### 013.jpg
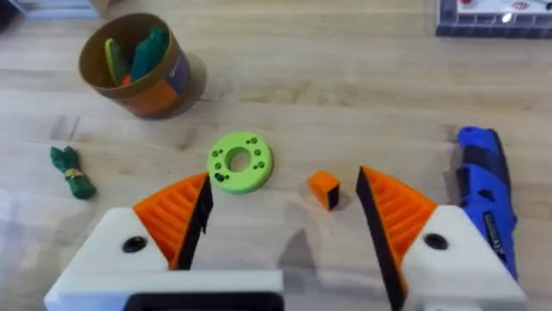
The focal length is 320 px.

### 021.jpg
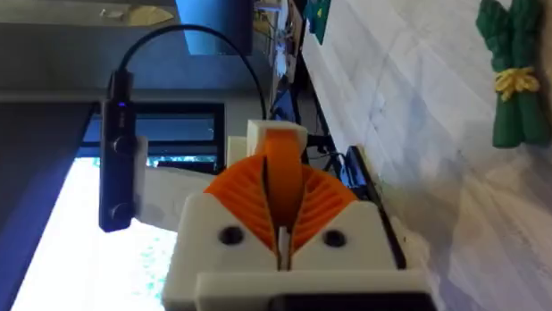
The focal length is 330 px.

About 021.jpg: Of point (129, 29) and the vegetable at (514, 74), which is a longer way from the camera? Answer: Point (129, 29).
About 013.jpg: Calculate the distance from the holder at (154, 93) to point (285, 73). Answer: 19.9 cm.
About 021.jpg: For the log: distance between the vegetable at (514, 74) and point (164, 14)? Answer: 354.2 cm.
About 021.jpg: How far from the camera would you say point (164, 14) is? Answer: 321.8 cm.
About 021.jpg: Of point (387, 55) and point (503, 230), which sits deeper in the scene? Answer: Point (387, 55).
